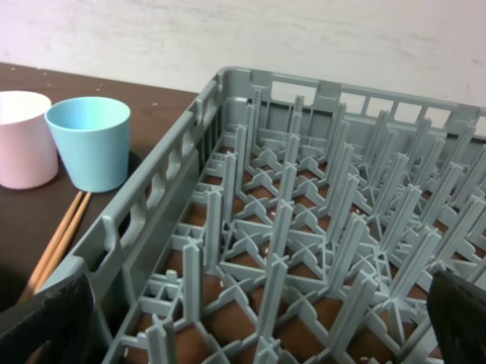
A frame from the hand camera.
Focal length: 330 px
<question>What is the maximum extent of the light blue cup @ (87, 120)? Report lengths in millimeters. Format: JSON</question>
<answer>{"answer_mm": 101}</answer>
